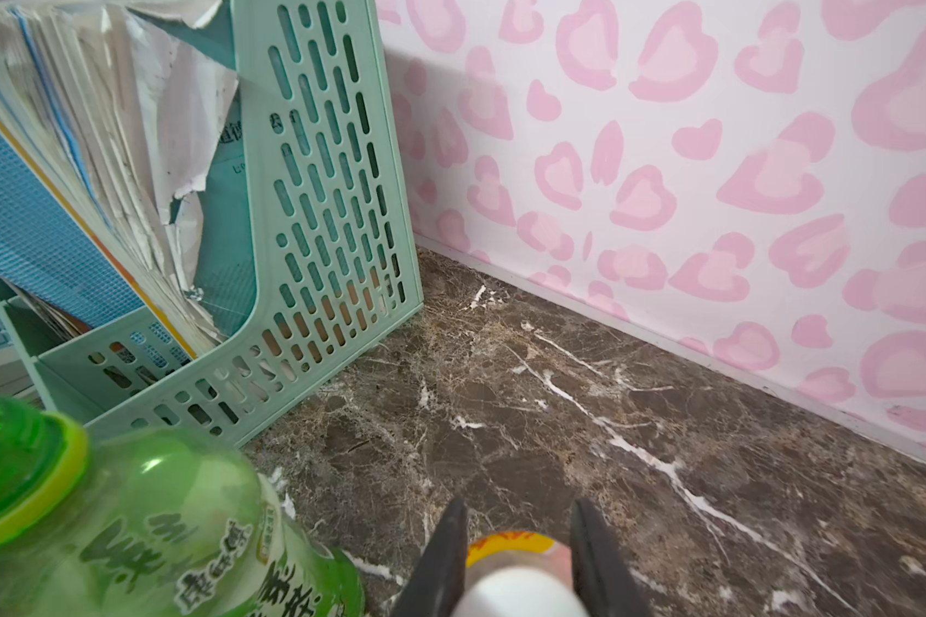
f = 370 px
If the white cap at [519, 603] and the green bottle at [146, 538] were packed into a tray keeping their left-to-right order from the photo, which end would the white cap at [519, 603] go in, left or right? Right.
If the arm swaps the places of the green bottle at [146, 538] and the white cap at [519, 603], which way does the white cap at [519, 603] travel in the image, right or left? Left.
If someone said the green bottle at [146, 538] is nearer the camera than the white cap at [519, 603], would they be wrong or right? Wrong.
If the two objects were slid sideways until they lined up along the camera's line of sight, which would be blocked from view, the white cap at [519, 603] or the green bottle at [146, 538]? The green bottle.
